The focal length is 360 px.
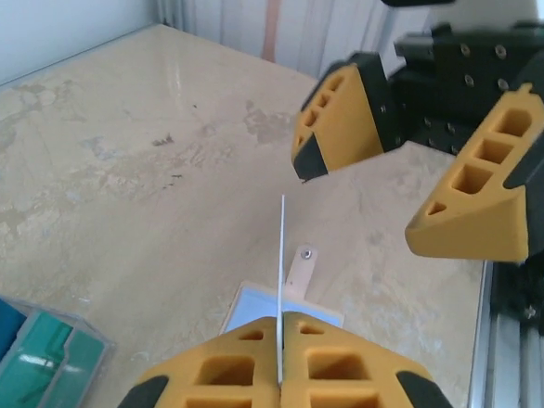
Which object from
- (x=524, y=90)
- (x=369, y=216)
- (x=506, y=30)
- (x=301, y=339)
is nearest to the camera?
(x=301, y=339)

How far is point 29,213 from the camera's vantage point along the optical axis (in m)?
0.393

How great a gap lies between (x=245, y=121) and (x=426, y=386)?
1.734ft

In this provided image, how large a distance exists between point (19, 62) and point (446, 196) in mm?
769

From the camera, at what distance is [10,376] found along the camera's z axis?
0.793ft

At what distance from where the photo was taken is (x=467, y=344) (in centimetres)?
34.5

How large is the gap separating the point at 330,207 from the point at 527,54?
0.325 meters

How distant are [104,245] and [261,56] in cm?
57.3

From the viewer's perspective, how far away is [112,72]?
24.18 inches

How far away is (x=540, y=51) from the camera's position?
0.126 meters

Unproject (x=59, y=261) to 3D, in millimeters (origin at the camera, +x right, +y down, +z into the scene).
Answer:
(-210, 56, 358)

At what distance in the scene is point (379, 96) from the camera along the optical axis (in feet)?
0.672

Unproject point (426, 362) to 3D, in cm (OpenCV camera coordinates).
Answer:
(14.1, 14.5, 32.9)

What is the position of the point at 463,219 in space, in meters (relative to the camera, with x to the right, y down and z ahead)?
(0.063, 0.005, 0.117)

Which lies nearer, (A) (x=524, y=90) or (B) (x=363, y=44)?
(A) (x=524, y=90)

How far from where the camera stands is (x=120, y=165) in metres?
0.461

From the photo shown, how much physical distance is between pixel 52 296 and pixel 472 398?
0.385 m

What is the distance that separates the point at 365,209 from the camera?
455mm

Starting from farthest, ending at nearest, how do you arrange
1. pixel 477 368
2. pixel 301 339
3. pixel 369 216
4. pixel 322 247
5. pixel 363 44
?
pixel 363 44
pixel 369 216
pixel 322 247
pixel 477 368
pixel 301 339

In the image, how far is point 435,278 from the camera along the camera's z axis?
394 mm

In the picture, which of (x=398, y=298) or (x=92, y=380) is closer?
(x=92, y=380)

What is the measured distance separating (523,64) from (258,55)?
0.720 meters

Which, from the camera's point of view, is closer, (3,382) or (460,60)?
(460,60)
